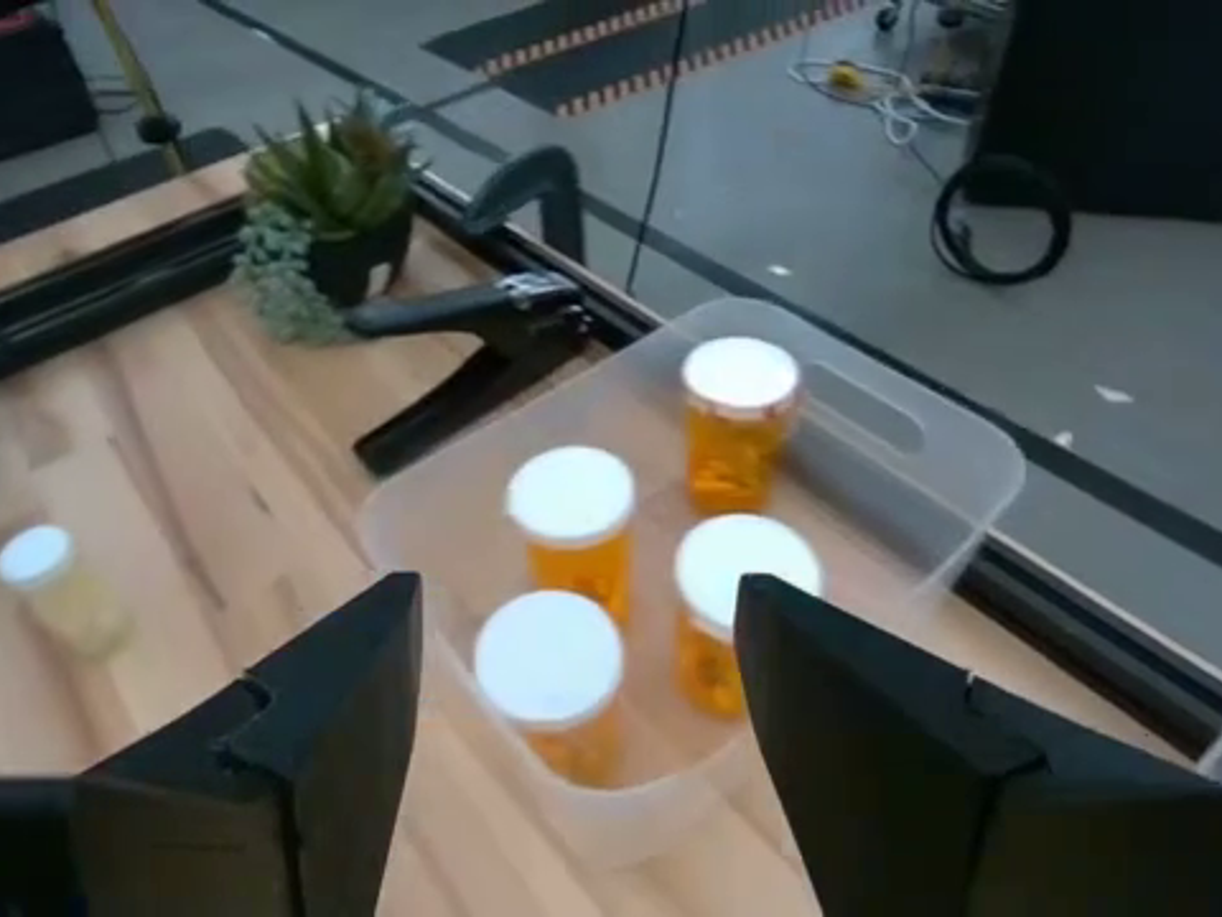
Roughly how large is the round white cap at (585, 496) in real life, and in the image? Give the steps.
True size ≈ 4.4 cm
Opposite edges: (507, 496), (632, 496)
Size in pixels = 632 - 507 = 125 px
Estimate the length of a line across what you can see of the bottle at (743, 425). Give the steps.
True size ≈ 4.2 cm
Opposite edges: (686, 425), (793, 425)
Size in pixels = 793 - 686 = 107 px
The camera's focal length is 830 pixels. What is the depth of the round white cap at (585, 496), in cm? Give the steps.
Distance = focal length · true size / size in pixels = 830 · 4.4 / 125 = 29.2 cm
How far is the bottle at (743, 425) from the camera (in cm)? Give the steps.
Distance = focal length · true size / size in pixels = 830 · 4.2 / 107 = 32.6 cm
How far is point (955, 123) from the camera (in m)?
2.354
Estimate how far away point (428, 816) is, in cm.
28.9
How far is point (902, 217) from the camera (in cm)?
202.6
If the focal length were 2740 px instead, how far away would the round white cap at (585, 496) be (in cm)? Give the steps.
Distance = focal length · true size / size in pixels = 2740 · 4.4 / 125 = 96.4 cm
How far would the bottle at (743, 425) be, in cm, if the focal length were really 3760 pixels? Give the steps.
Distance = focal length · true size / size in pixels = 3760 · 4.2 / 107 = 147.6 cm
